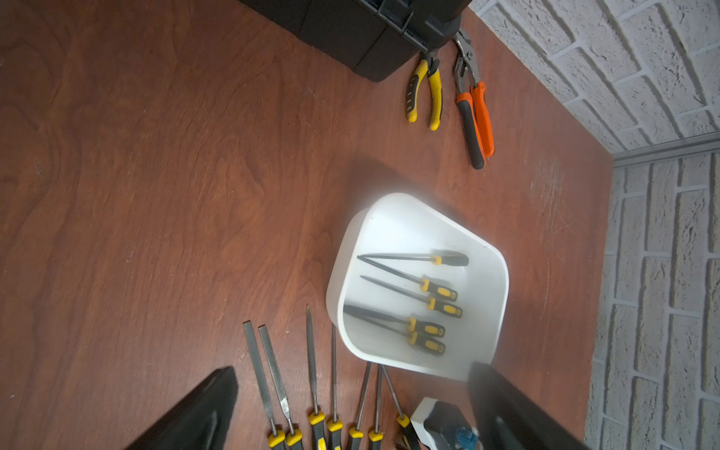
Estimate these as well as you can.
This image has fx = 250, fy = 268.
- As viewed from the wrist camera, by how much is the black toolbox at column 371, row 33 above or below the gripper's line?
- About 0.138 metres up.
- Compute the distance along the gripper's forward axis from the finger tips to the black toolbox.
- 0.238 metres forward.
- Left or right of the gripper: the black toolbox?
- I'm going with right.
